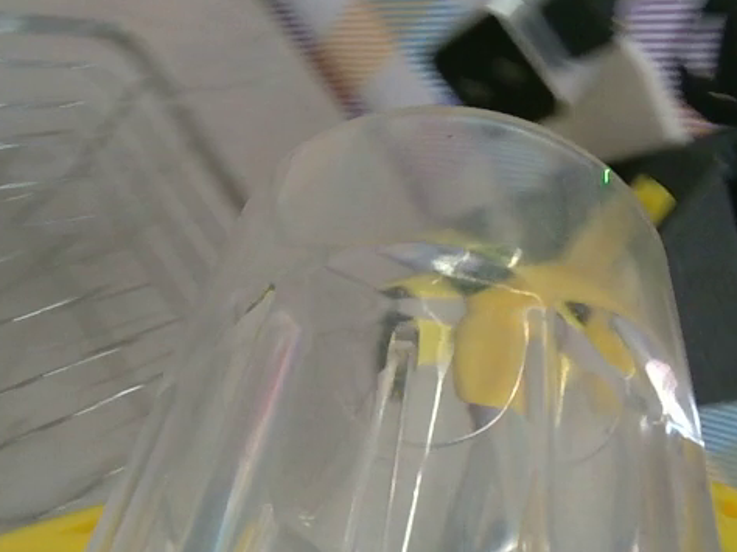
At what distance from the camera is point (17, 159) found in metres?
0.432

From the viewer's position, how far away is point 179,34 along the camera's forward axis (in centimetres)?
63.0

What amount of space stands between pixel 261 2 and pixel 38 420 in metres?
0.609

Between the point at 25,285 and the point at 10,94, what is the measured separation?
0.542 ft

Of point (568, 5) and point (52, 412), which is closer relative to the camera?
point (568, 5)

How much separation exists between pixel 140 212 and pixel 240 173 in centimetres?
12.0

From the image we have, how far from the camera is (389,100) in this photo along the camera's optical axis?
798mm

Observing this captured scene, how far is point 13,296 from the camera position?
37.7 cm

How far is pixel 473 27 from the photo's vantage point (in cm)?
18.6

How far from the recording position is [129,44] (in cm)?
57.5

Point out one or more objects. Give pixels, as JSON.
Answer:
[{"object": "lone cup", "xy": [433, 431]}]

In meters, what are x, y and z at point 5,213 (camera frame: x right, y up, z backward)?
(-0.235, 0.040, -0.404)

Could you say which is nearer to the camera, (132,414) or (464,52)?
(464,52)

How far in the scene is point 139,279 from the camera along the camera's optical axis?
43.9 cm

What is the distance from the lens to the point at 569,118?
0.652 feet

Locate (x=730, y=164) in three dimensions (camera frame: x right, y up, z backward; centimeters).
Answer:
(8.8, 2.7, -14.4)

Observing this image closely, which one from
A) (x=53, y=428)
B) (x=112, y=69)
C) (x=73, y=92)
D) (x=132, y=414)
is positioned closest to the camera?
(x=53, y=428)

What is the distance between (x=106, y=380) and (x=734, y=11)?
0.372m
